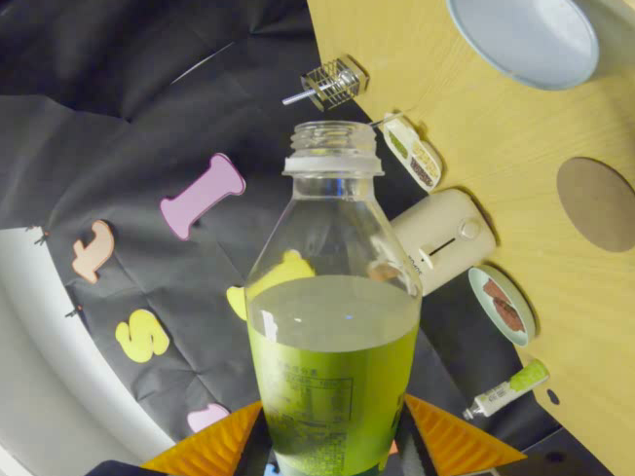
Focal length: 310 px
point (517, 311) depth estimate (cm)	49
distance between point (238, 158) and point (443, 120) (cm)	60
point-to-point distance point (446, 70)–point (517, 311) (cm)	49
